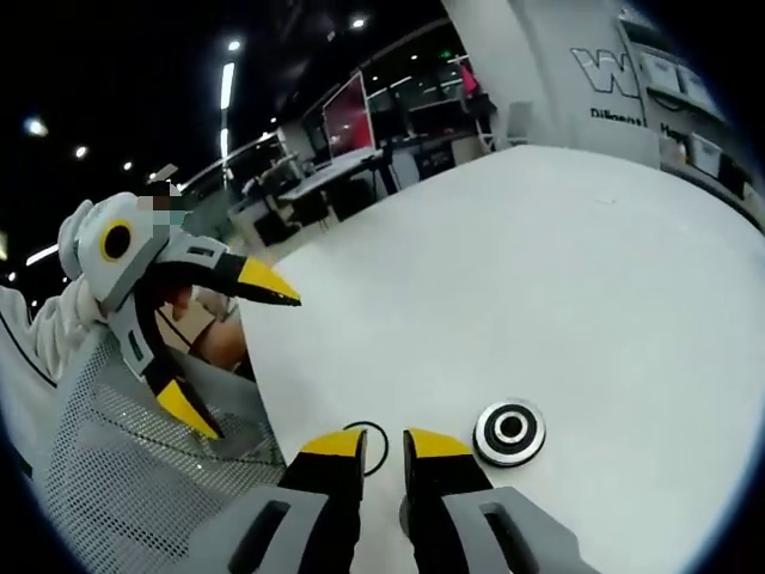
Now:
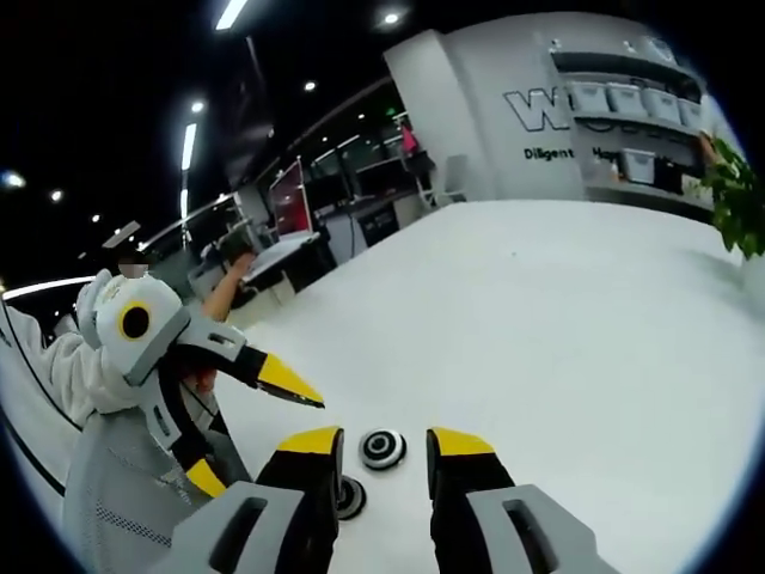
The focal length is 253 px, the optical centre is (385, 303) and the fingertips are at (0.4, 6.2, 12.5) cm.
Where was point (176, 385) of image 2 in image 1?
[151, 310]
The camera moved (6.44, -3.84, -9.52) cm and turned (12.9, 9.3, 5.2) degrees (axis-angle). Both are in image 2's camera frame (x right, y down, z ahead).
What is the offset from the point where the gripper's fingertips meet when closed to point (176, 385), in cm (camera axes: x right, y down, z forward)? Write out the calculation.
Same point in image 1: (151, 310)
Lens distortion: too large to triangulate
Depth by eye ≈ 13.6 cm
Right of the camera ≈ -16.0 cm
Down from the camera ≈ 6.2 cm
From the fingertips = (right, down, depth) - fingertips = (-16.0, 6.2, 13.6) - (0.4, 6.2, 12.5) = (-16.4, 0.0, 1.1) cm
Would closing now pinch that exact spot? no
